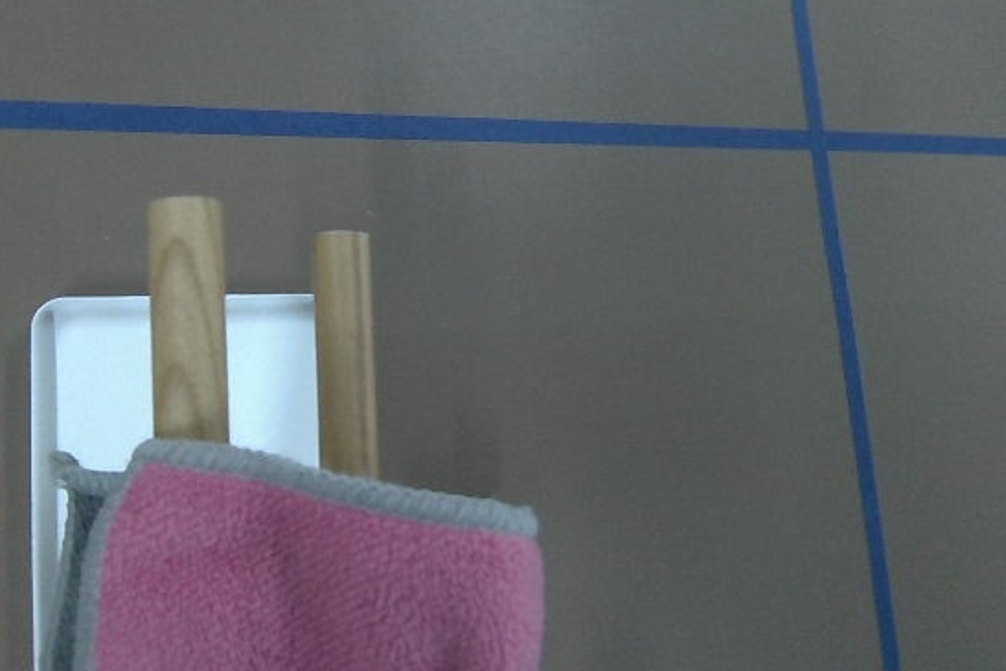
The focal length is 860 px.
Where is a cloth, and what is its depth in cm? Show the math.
Position in the image: (260, 605)
Edge pixels: (57, 598), (541, 598)
Size in pixels = 541 - 57 = 484 px
True size ~ 9.4 cm
Distance = focal length * true size / size in pixels = 860 * 9.4 / 484 = 16.7 cm
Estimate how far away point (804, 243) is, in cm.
40.7
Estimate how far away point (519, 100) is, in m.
0.362
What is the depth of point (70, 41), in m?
0.302
